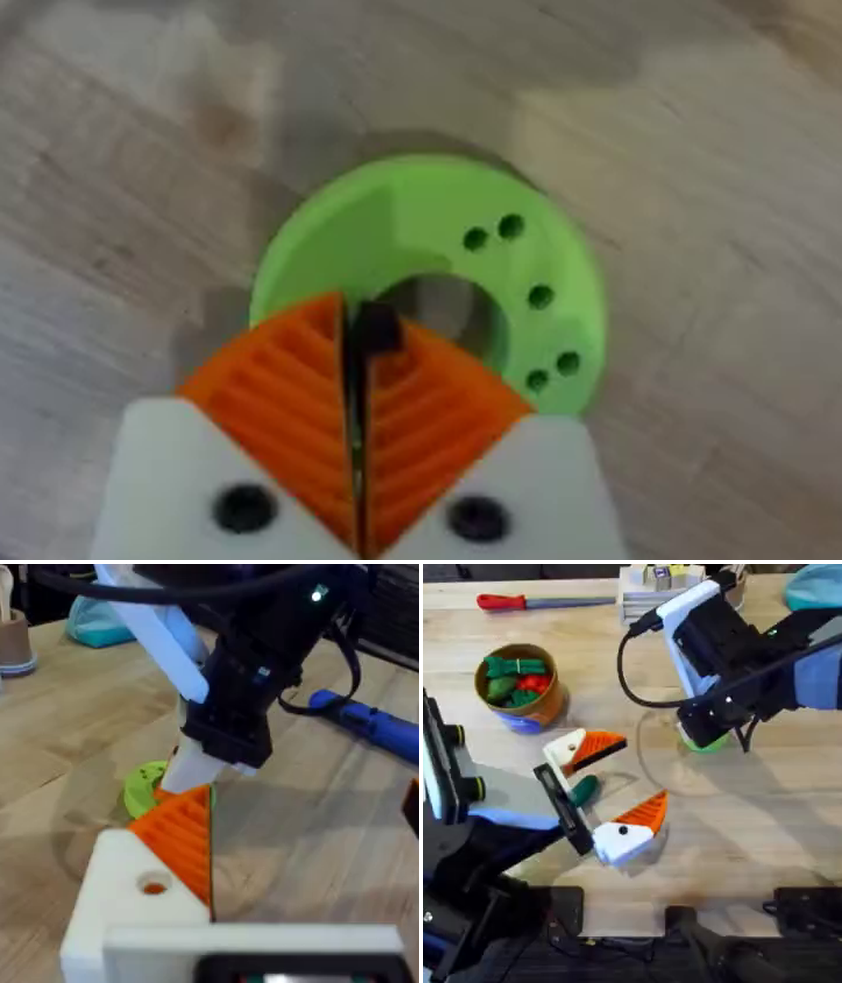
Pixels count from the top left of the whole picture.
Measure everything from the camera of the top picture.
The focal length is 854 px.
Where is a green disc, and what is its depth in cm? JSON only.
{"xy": [524, 283], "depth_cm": 19.5}
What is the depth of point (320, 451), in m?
0.162
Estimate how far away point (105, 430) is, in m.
0.224
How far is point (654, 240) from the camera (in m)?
0.221
